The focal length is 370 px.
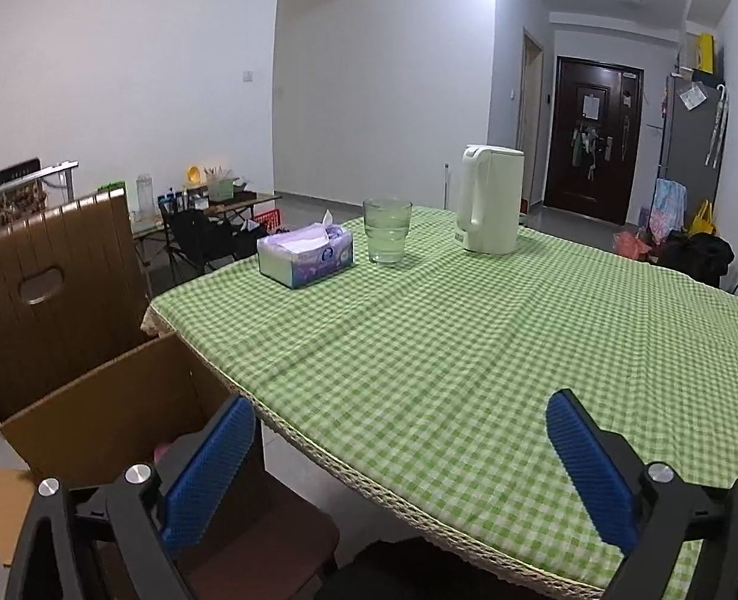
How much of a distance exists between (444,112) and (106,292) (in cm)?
299.6

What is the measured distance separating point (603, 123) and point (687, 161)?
2.02 metres

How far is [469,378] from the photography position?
1.234ft

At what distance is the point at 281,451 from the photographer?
3.589ft

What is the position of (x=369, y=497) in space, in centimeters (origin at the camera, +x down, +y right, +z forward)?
(16.1, -0.3, 27.3)

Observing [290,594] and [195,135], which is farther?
[195,135]

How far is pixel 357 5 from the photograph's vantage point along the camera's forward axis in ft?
9.32

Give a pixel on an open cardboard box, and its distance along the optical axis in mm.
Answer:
[102, 411], 378 mm

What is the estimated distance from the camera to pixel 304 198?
4215 mm

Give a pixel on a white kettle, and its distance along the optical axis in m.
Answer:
[490,206], 0.680 m

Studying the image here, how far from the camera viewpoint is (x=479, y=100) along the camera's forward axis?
8.554 feet

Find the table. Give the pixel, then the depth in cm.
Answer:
(463,345), 43.7 cm

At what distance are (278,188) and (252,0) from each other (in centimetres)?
244.4

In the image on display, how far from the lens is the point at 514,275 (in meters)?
0.62

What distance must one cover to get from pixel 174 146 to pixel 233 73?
0.72 metres

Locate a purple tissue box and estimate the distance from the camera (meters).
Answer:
[306, 255], 0.563 meters

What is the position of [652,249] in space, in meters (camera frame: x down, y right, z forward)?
(-0.353, 1.998, 2.051)

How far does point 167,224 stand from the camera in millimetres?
1711

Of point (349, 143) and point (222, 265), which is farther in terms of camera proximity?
point (349, 143)

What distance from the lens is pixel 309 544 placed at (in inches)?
17.98

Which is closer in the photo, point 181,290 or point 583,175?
point 181,290
